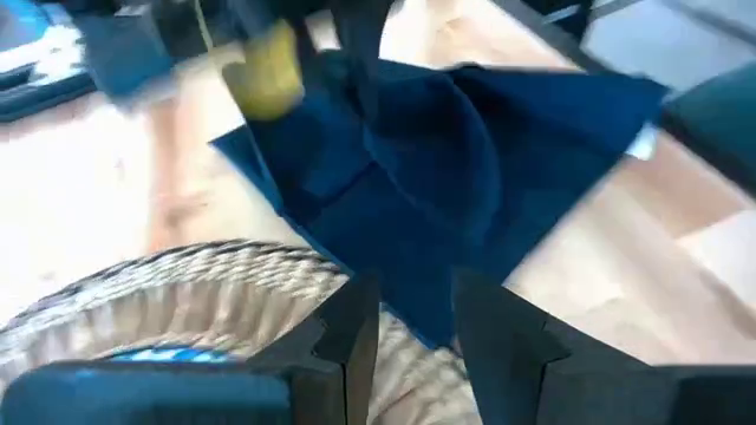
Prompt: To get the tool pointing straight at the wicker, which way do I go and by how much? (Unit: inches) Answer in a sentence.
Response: That's 4.3 inches to the left and 2.7 inches down.

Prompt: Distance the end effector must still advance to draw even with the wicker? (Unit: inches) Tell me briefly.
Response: Approximately 4.0 inches.

